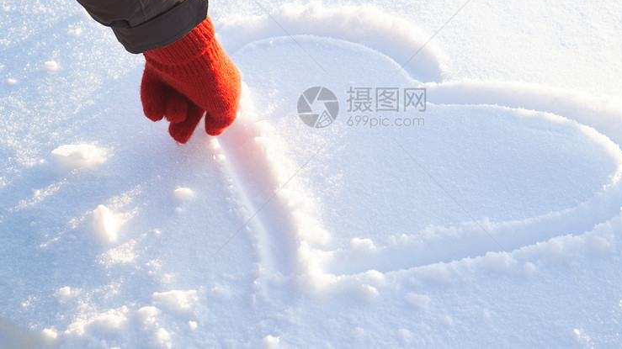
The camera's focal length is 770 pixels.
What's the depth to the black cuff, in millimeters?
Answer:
Approx. 921 mm
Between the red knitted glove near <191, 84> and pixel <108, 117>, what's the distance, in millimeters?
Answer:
Approx. 160 mm
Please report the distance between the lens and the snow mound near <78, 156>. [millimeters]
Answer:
Approx. 1034 mm
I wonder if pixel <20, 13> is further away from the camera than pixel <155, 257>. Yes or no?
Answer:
Yes
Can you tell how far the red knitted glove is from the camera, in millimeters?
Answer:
Approx. 1020 mm
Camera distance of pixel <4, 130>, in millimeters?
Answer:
Approx. 1074 mm
